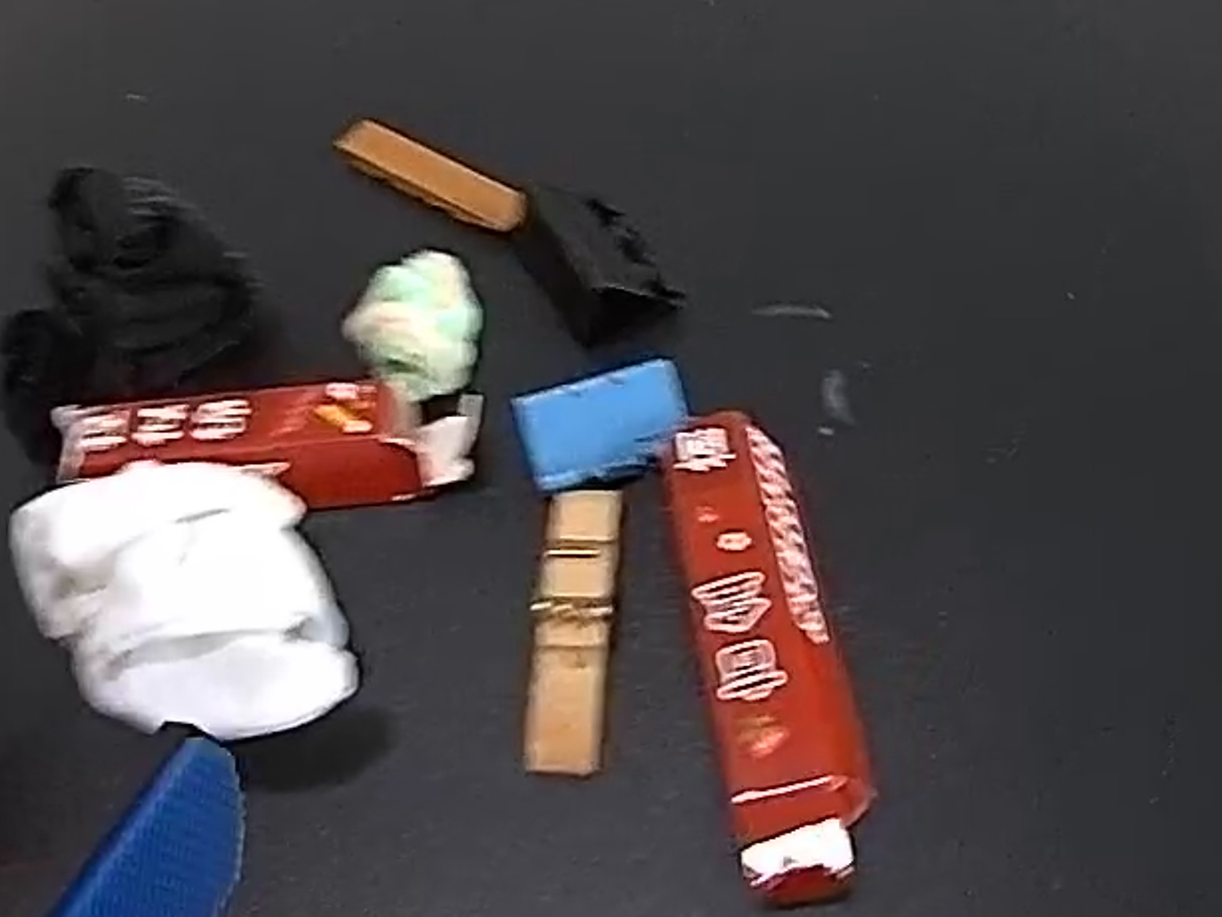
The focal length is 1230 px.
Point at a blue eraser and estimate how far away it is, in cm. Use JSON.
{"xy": [601, 417], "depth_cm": 24.4}
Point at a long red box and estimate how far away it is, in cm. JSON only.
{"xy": [760, 642], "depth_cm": 21.1}
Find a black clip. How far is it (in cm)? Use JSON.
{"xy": [605, 258], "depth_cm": 27.1}
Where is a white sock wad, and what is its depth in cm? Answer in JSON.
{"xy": [186, 593], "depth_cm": 19.4}
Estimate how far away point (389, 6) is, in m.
0.35
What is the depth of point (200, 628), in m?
0.19
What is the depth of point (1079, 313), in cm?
27.4
